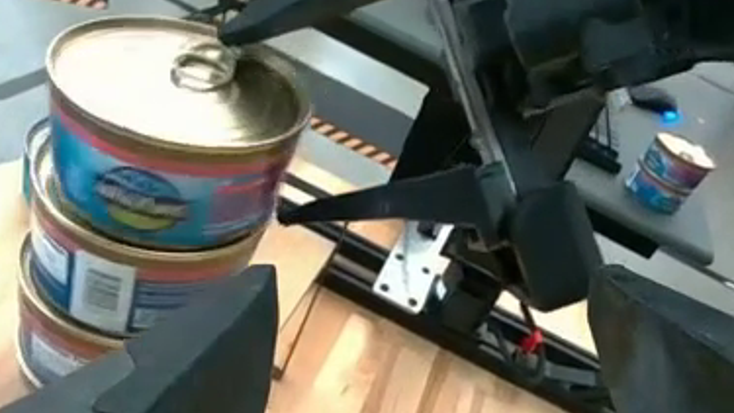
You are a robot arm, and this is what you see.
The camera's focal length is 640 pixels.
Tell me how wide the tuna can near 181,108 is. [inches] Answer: 2.9 inches
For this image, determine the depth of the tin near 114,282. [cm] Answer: 20.4 centimeters
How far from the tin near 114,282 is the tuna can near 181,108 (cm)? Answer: 6.1 centimeters
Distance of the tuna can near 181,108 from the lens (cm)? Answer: 19.8 centimeters
